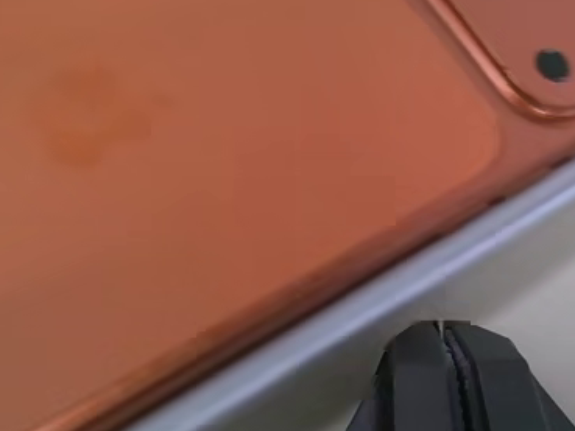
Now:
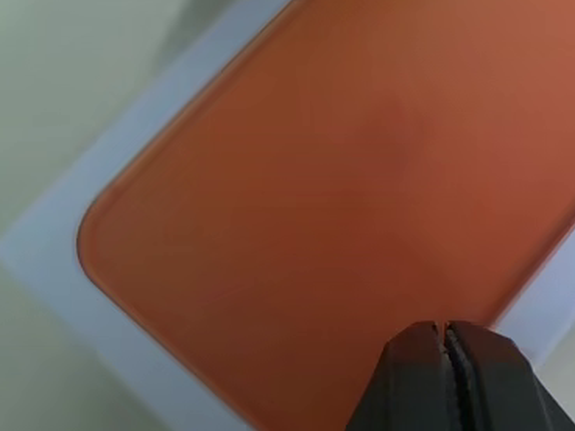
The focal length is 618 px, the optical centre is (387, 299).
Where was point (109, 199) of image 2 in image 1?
out of view
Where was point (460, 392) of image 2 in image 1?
on the gripper
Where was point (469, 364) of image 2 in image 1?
on the gripper
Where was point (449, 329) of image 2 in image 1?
on the gripper
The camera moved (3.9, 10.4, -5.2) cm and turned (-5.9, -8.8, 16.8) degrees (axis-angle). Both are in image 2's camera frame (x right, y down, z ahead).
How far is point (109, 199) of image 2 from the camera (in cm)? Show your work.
In image 1: out of view, so can't triangulate
Estimated depth ≈ 11.0 cm
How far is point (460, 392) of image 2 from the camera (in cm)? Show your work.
In image 1: it moves with the camera, so can't triangulate
Estimated depth ≈ 7.5 cm
